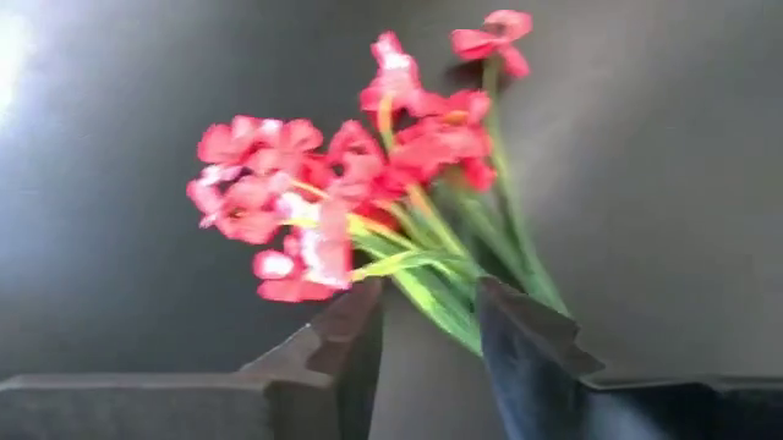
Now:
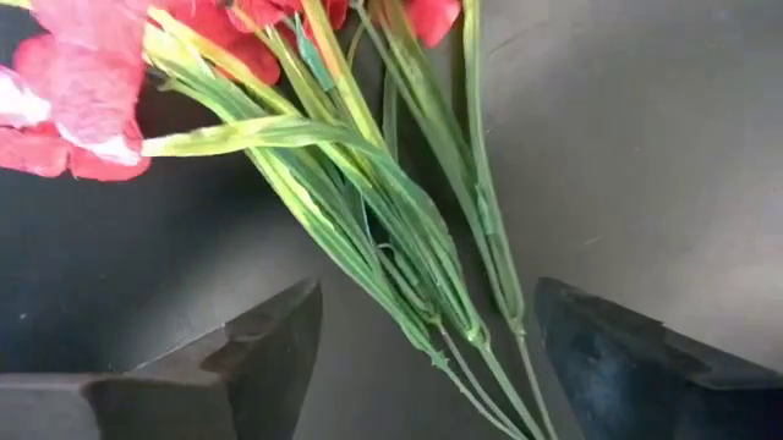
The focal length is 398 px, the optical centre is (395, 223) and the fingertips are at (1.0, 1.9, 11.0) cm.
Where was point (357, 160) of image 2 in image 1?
[455, 267]
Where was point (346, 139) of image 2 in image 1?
[446, 257]
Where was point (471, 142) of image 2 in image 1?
[520, 244]
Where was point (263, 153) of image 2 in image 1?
[394, 272]
